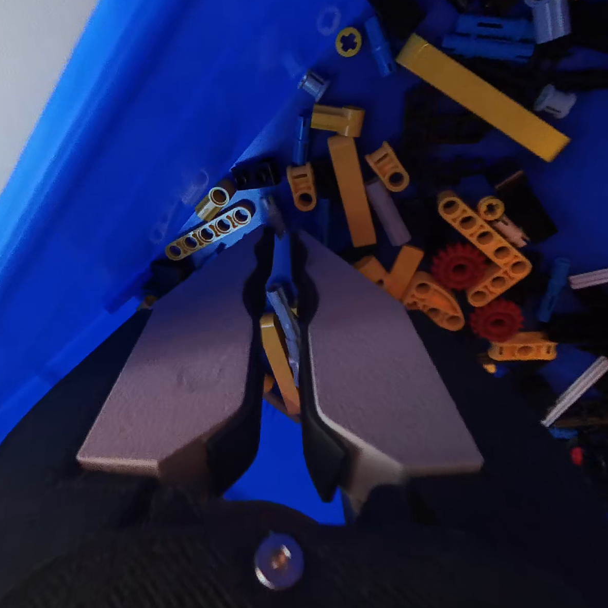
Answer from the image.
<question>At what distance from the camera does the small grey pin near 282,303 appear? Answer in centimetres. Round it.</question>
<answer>Approximately 16 cm.</answer>
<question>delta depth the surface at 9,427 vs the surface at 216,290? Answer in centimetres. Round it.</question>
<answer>Around 3 cm deeper.</answer>
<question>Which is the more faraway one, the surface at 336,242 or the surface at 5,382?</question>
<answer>The surface at 336,242.</answer>
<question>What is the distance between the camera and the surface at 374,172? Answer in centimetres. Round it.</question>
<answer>The surface at 374,172 sits about 14 cm away.</answer>
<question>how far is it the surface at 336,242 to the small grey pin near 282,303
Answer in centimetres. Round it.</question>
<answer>About 3 cm, straight-line.</answer>
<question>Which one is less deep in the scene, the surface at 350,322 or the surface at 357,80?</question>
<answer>It's the surface at 350,322.</answer>
